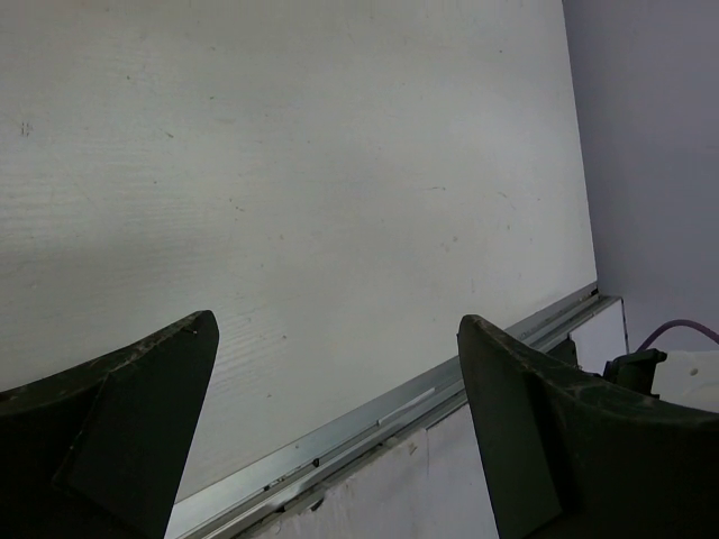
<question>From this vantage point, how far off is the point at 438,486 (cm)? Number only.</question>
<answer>38.1</answer>
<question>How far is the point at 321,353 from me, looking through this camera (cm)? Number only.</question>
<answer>30.9</answer>
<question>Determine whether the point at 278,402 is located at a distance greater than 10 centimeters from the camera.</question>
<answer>Yes</answer>
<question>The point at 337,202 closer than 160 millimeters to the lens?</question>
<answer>No</answer>
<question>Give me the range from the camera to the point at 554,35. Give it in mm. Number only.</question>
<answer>576</answer>
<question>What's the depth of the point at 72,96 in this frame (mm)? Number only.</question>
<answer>214</answer>
